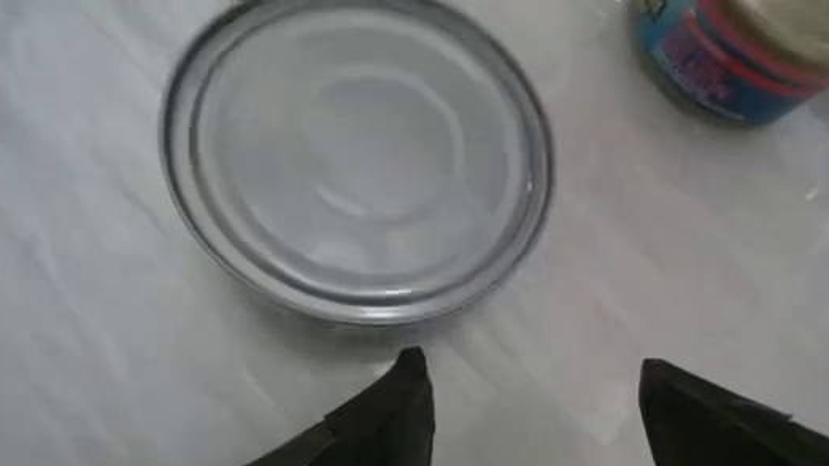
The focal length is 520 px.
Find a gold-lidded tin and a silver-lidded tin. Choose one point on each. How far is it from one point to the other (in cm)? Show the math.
Gold-lidded tin: pixel (774, 46), depth ≈ 16.2 cm
Silver-lidded tin: pixel (358, 159), depth ≈ 12.4 cm
Difference across the image ≈ 12.9 cm
Depth difference = 16.2 - 12.4 = 3.8 cm
Straight-line distance = √(difference across the image² + depth difference²) = √(12.9² + 3.8²) = 13.4 cm
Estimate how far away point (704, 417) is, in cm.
7.9
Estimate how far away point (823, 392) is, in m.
0.177
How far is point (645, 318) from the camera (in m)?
0.167
